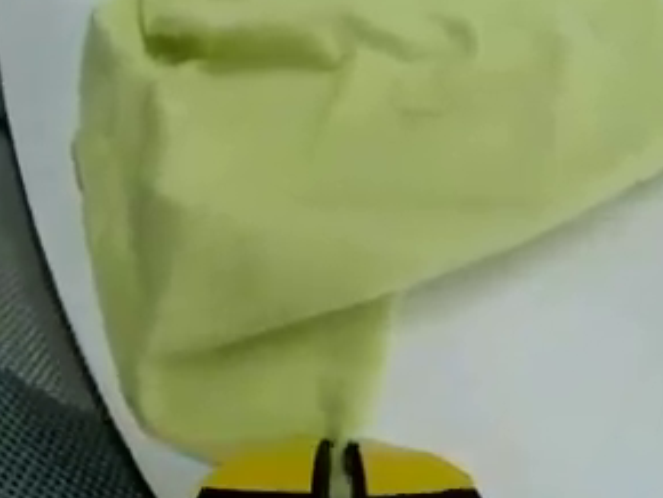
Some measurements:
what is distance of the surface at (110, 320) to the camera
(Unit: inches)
Depth: 6.0 in.
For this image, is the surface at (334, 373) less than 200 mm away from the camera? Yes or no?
Yes
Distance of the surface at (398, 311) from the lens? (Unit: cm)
Around 14.4 cm.
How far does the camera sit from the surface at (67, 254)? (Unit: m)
About 0.172 m from the camera.
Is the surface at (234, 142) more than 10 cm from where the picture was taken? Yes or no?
Yes
